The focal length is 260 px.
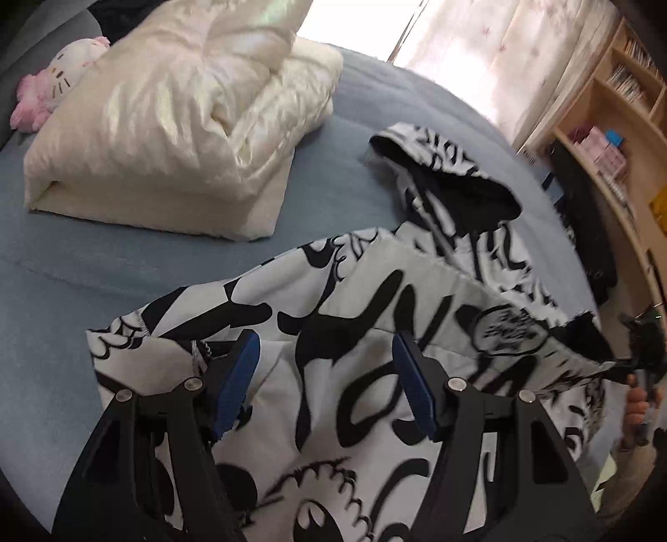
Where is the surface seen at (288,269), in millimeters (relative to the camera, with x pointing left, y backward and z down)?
(30, -180, 1)

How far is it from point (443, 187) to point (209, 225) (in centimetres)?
30.7

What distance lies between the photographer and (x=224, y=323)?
15.1 cm

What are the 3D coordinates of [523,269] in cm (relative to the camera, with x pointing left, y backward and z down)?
(-30.9, -32.8, 0.4)

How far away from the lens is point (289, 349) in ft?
0.51

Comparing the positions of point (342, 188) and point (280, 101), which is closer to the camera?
point (280, 101)

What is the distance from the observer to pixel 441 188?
0.32 m

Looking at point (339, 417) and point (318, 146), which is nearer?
point (339, 417)

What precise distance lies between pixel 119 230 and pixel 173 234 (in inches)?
2.19

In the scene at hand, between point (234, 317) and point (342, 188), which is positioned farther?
point (342, 188)

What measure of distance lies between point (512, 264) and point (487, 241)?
63 mm

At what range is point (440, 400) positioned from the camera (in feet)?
0.24

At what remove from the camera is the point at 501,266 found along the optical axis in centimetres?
30.8

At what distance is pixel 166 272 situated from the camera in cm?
17.4

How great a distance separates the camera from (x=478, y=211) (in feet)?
1.11

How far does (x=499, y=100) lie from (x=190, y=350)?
1608 mm

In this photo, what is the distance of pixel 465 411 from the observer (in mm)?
63

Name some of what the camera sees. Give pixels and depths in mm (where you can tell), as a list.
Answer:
- bed (125, 259): 161 mm
- black-and-white hoodie (375, 317)
